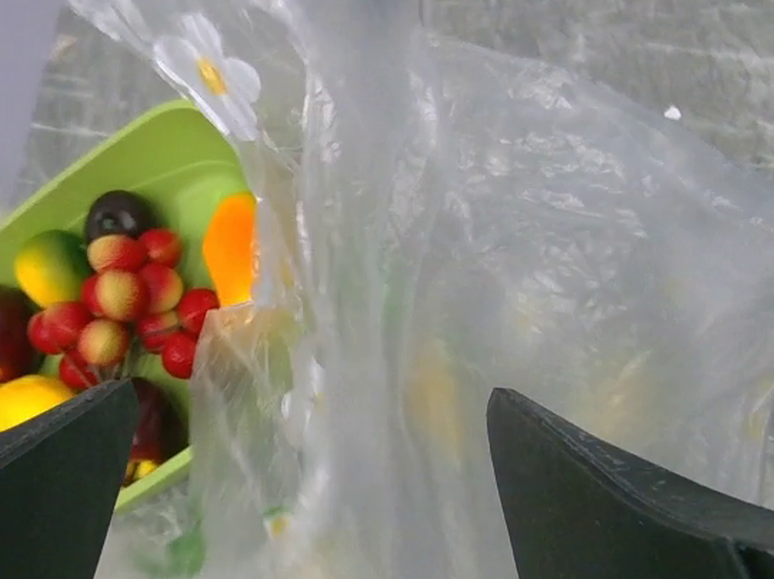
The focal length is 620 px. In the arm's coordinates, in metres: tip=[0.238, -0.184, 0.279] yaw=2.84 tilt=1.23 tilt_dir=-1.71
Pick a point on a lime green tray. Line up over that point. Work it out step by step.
Lime green tray: at (166, 159)
Where the gripper would land: (507, 477)
Offset right in the image: about -0.259 m
Offset up in the image: about 0.267 m
Image right, in the arm's axes = (cos(yaw), sin(yaw)) = (cos(2.84), sin(2.84)) = (-0.955, 0.297)
Image up, in the arm's axes = (-sin(yaw), cos(yaw)) = (-0.297, -0.955)
Move = offset right * image right + offset up * image up = -0.259 * (-0.955, 0.297) + 0.267 * (-0.297, -0.955) = (0.168, -0.332) m
New position = tip + move = (0.238, -0.184) + (0.168, -0.332) = (0.406, -0.516) m
Distance to move = sqrt(0.168^2 + (-0.332)^2) = 0.372 m
Lined up before moving (within 0.02 m)? 0.372 >= 0.02, so no
